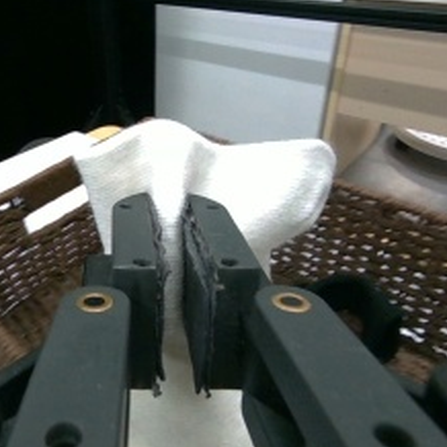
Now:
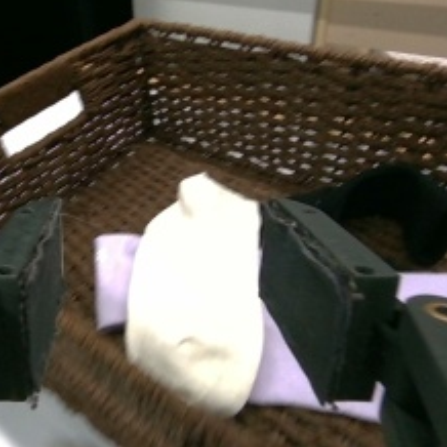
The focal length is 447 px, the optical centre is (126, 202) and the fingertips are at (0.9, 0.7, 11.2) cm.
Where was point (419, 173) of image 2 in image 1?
[373, 280]
